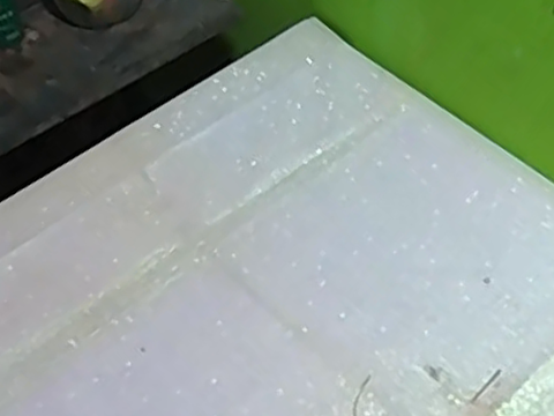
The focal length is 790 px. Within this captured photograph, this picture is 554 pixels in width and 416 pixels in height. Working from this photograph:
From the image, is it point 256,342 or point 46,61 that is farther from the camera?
point 46,61

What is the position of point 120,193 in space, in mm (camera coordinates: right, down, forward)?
(-146, -13, 729)

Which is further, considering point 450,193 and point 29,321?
point 450,193

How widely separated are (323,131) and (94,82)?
0.843 ft

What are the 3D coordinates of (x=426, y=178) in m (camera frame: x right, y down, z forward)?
(0.138, -0.028, 0.748)

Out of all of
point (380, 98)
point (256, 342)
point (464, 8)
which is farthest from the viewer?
point (380, 98)

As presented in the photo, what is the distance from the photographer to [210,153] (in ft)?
2.488

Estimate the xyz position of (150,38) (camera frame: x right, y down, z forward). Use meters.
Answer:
(-0.142, -0.190, 0.868)

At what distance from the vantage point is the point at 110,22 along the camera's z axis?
0.884 meters

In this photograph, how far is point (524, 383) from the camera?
0.632m

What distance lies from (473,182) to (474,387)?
20.0 cm

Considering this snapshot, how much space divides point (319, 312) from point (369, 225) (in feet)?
0.330

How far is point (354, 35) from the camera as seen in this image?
0.865 metres

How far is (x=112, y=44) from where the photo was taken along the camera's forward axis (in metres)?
0.866

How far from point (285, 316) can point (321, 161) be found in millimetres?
165

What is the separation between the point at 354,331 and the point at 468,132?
0.809 feet

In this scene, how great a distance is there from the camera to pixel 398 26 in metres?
0.803

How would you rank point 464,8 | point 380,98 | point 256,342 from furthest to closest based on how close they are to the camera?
1. point 380,98
2. point 464,8
3. point 256,342

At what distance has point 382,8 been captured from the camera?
808 mm

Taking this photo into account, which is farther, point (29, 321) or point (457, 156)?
point (457, 156)

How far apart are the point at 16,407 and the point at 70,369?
5.0 cm

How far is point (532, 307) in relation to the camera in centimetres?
66.8

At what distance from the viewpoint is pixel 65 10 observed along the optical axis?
2.815 ft
